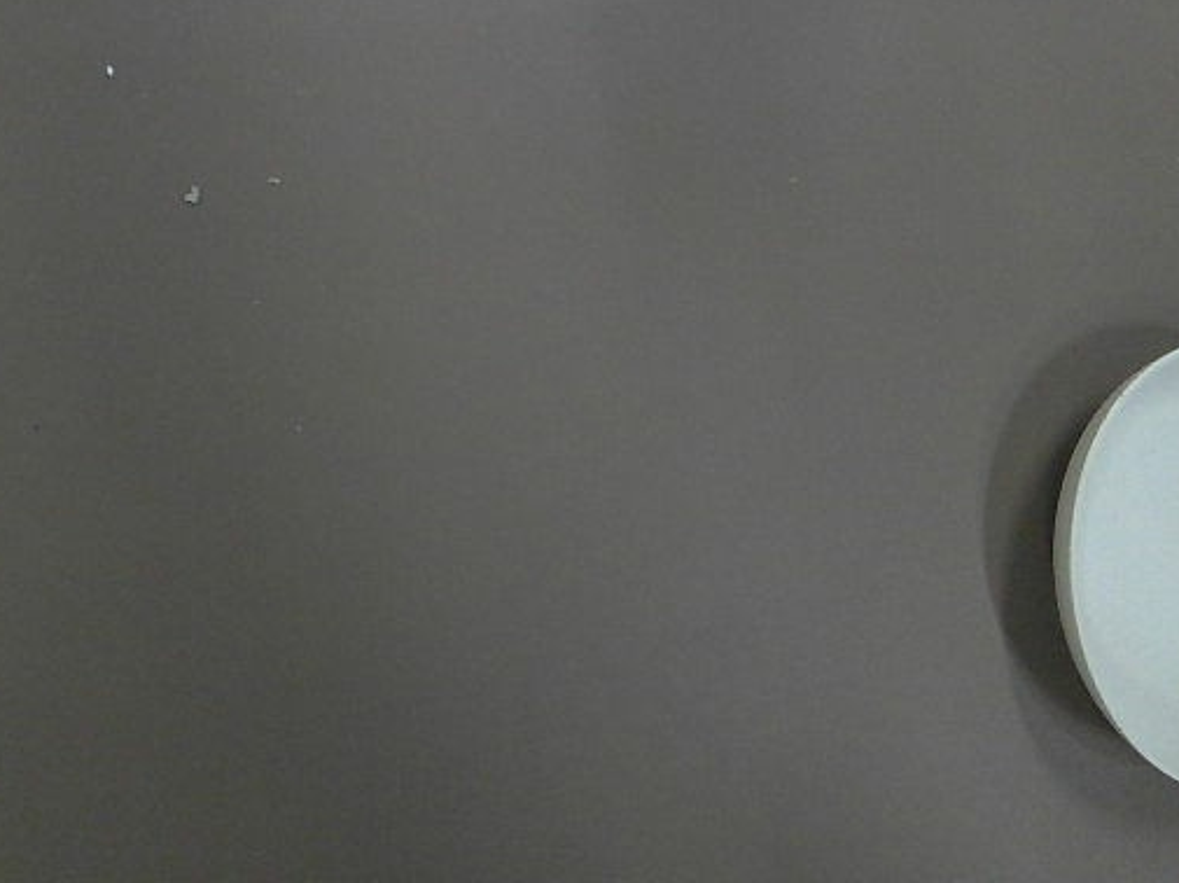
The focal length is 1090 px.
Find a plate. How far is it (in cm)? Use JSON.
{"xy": [1147, 519], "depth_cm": 49.2}
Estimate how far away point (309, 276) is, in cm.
37.8
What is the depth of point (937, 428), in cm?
46.3
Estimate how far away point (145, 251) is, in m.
0.360
